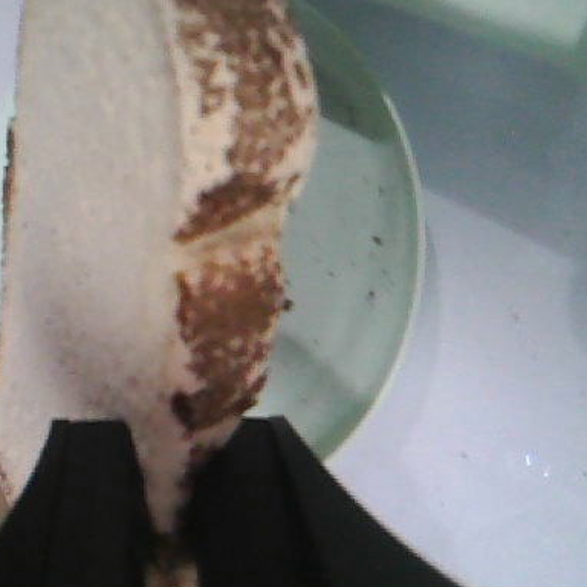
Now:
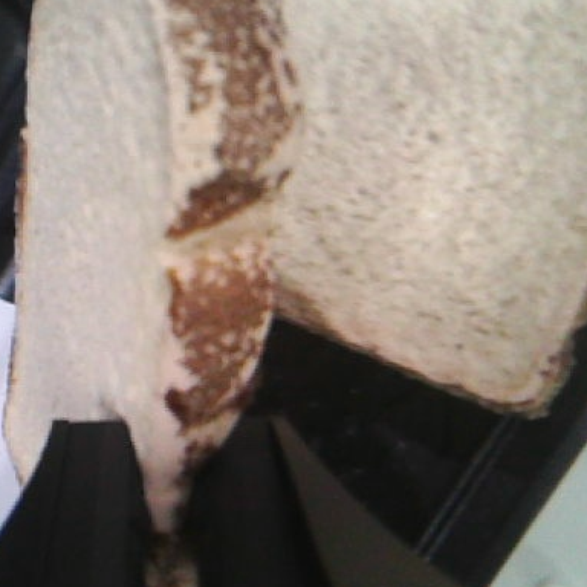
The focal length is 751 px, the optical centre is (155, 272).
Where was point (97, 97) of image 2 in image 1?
moved
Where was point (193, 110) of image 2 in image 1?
moved
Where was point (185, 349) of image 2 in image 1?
moved
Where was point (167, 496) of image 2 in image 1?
moved
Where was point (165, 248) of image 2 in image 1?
moved
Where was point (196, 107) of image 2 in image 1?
moved
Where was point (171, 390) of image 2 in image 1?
moved
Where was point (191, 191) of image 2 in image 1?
moved
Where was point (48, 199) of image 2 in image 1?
moved
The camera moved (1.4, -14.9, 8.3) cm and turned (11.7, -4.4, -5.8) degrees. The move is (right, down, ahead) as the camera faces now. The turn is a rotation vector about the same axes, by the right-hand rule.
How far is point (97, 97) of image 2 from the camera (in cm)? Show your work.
In image 1: it moved, so can't triangulate
Depth by eye ≈ 10.7 cm
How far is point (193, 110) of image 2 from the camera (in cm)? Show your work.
In image 1: it moved, so can't triangulate
Depth by eye ≈ 8.3 cm
